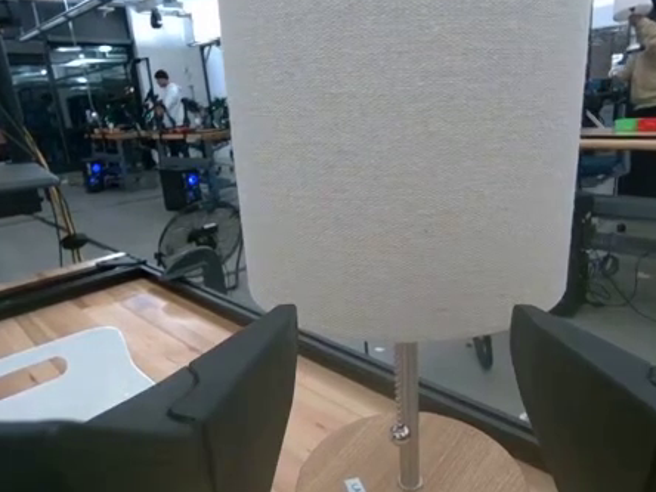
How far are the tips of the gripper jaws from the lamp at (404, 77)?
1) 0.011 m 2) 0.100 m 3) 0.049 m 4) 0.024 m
2
